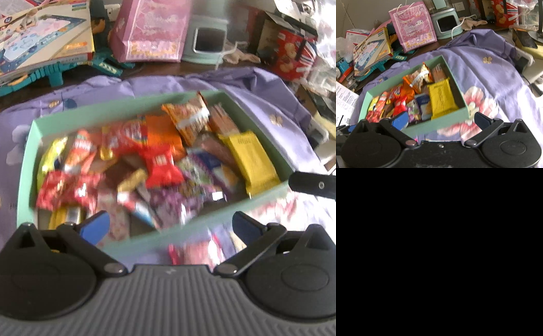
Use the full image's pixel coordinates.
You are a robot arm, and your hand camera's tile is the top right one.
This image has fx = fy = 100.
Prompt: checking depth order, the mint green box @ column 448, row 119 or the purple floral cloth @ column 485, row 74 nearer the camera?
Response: The mint green box is the nearer one.

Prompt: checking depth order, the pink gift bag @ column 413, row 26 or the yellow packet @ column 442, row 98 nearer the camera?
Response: The yellow packet is the nearer one.

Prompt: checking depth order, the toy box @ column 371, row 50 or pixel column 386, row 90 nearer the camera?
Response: Pixel column 386, row 90 is the nearer one.

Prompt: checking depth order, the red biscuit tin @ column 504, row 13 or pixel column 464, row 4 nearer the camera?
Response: The red biscuit tin @ column 504, row 13 is the nearer one.

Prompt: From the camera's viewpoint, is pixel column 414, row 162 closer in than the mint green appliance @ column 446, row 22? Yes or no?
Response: Yes.

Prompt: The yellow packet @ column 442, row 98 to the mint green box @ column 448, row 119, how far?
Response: Roughly 5.6 cm.

